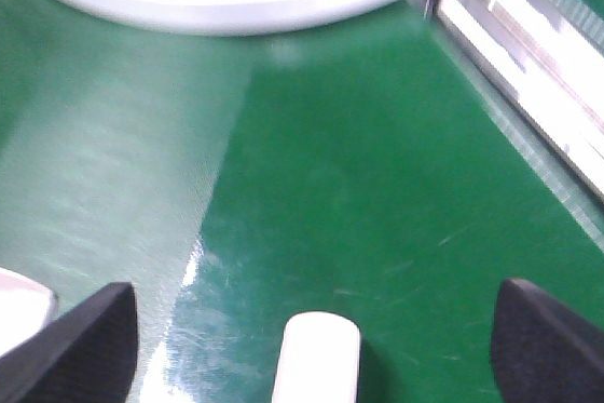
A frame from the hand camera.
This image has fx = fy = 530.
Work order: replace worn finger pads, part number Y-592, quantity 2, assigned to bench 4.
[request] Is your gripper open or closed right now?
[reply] My gripper is open.
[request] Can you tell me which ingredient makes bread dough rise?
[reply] Yeast
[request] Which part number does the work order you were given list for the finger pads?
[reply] The part number is Y-592.
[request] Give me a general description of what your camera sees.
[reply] I see a shiny green surface with glare on its left side. A white, rounded-end object sits near the bottom centre, another pale object is at the left edge, and a white curved edge runs along the top. Something silvery is in the upper right corner.
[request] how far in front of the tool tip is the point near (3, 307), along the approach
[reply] 0.185 metres
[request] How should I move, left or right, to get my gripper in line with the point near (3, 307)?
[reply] left
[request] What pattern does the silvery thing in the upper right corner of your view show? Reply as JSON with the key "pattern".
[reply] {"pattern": "parallel stripes"}
